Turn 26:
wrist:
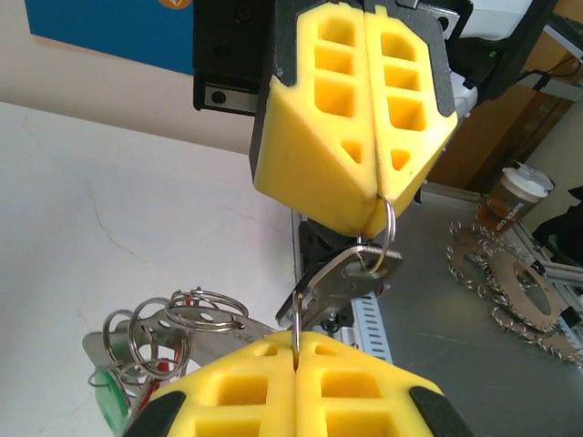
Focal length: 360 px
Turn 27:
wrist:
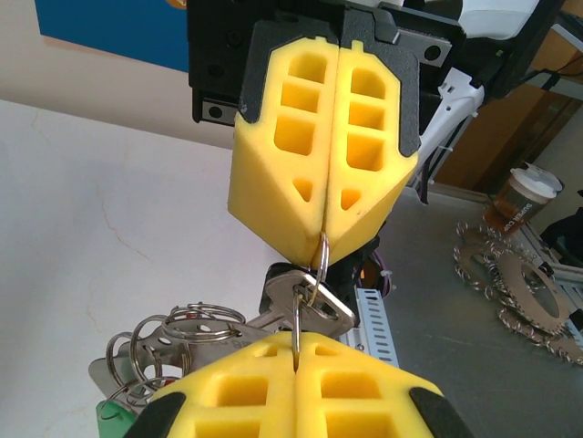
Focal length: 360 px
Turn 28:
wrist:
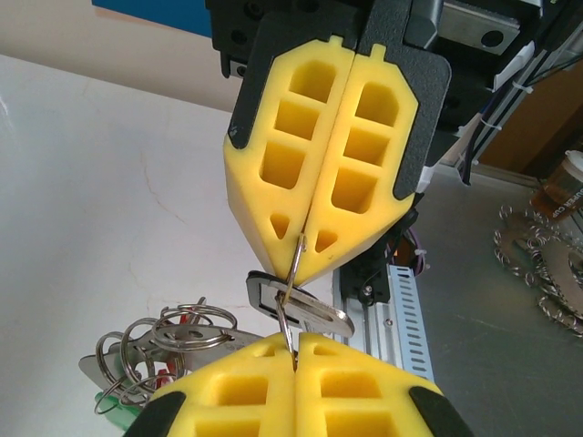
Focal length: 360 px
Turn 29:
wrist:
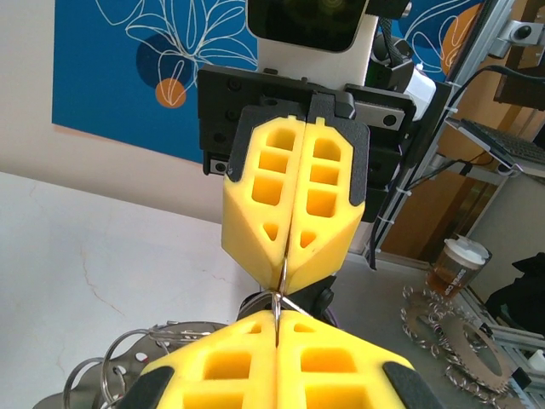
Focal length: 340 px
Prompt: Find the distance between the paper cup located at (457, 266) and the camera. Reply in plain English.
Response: About 30.9 in.

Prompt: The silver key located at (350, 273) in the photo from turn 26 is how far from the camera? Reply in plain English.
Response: Depth: 3.6 in.

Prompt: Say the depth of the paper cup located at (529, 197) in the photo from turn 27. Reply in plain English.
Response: Approximately 28.4 in.

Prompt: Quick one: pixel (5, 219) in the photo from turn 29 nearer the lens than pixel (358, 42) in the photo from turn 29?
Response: Nope.

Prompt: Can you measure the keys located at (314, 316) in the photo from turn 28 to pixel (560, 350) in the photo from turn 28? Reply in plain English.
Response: The distance is about 23.4 in.

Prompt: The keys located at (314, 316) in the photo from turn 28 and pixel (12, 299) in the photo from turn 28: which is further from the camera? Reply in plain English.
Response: Pixel (12, 299) in the photo from turn 28, it's more distant.

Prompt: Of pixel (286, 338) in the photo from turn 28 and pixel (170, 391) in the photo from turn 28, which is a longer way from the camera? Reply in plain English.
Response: Pixel (286, 338) in the photo from turn 28 sits farther back.

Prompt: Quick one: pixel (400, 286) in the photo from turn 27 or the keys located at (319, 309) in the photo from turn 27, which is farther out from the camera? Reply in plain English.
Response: Pixel (400, 286) in the photo from turn 27 is the more distant one.

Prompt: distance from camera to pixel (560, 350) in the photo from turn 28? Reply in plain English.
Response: It's about 20.3 in away.

